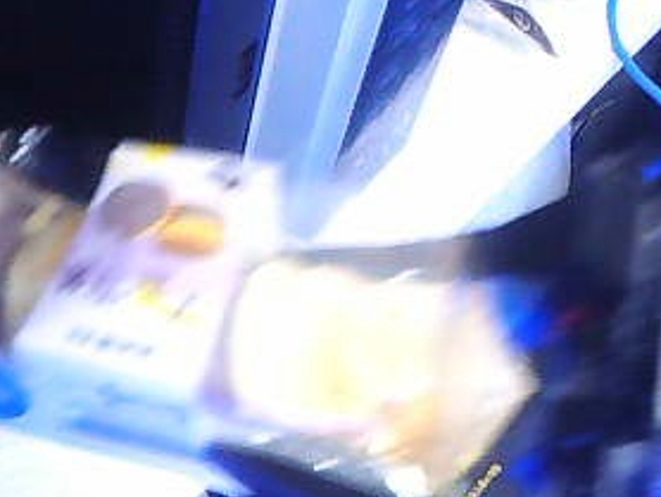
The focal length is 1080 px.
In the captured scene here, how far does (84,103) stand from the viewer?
0.39m

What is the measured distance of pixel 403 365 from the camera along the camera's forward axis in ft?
0.79

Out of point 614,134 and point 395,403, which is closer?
point 395,403

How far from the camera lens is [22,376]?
0.818 ft

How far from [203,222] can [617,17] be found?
397mm

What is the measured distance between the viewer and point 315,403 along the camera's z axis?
23.6 centimetres

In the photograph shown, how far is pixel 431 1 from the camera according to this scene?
40.2cm

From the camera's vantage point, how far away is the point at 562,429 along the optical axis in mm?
240

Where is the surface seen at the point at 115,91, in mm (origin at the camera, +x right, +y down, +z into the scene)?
(-75, -55, 376)

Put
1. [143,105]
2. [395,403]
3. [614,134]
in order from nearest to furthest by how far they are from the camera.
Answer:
[395,403]
[143,105]
[614,134]

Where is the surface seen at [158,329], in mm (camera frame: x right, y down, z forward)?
(-39, 18, 242)

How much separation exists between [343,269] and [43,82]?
19.8 cm

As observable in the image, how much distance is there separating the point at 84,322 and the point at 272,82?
177 mm

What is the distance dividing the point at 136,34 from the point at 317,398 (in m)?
0.16

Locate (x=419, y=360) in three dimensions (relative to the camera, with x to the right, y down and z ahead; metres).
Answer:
(0.020, 0.025, 0.240)

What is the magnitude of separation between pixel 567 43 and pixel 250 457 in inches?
16.34

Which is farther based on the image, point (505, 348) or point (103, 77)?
point (103, 77)

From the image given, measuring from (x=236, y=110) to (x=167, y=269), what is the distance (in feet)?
0.55

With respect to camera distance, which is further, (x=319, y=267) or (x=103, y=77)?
(x=103, y=77)

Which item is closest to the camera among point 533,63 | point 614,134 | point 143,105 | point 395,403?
point 395,403

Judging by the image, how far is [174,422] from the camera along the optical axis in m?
0.24

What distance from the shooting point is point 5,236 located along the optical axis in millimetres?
255

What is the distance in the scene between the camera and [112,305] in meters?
0.24
